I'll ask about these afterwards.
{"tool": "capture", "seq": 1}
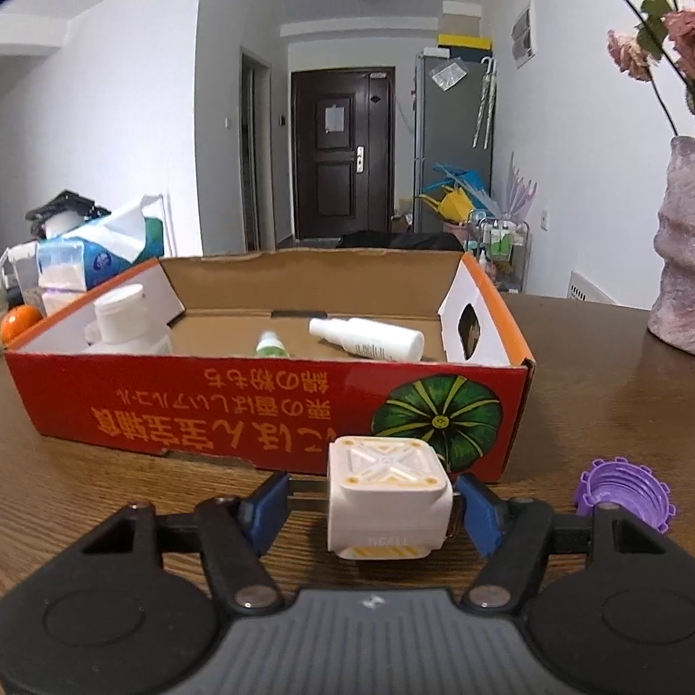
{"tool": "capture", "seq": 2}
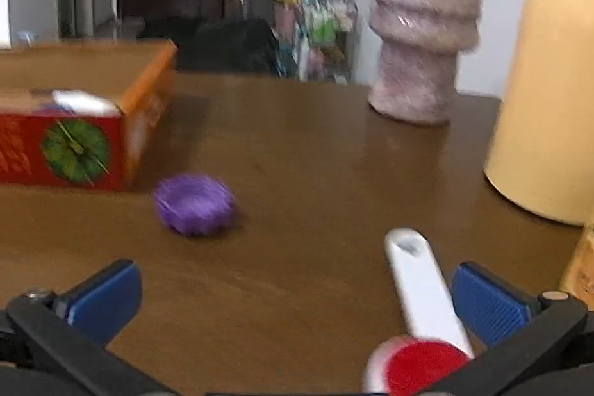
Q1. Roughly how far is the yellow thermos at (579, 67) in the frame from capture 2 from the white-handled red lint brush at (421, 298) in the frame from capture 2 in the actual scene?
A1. roughly 8.7 inches

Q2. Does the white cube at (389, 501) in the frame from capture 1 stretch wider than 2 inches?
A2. No.

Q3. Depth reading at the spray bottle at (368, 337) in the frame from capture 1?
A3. About 11.5 inches from the camera.

